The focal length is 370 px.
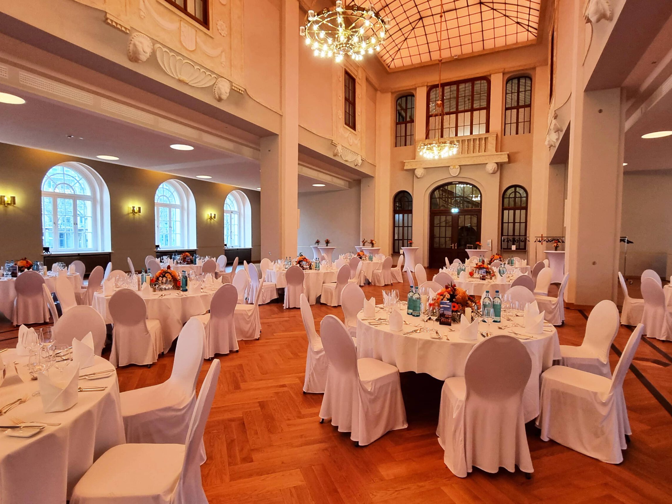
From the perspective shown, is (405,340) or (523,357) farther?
(405,340)

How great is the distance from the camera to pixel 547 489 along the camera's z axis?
2316 mm

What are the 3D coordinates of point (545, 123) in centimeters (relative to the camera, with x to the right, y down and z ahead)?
(733, -452, 1312)

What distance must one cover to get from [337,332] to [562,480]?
5.59 ft

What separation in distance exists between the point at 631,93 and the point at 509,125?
7.53 meters

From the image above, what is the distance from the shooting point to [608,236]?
684 centimetres

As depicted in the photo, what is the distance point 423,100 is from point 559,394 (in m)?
14.4

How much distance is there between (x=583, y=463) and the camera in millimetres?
2574

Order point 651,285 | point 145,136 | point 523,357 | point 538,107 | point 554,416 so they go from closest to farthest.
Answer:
1. point 523,357
2. point 554,416
3. point 651,285
4. point 145,136
5. point 538,107

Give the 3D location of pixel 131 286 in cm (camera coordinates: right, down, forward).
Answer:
(-282, 48, 496)

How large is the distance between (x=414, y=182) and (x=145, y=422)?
47.8 feet

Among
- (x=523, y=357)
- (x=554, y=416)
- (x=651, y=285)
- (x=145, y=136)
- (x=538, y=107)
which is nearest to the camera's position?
(x=523, y=357)

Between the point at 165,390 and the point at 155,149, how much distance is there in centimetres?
868

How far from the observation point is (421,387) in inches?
145

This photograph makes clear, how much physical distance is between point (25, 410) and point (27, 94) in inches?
225

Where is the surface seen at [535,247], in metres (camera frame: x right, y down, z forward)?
(7.01, -0.17, 13.17)

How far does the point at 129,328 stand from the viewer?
13.6 feet

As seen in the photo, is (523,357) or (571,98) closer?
(523,357)

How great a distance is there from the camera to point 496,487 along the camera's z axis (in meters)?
2.31

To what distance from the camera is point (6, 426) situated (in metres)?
1.47

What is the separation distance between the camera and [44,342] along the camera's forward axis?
7.44ft

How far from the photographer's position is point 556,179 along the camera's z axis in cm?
1181

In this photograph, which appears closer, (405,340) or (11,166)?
(405,340)
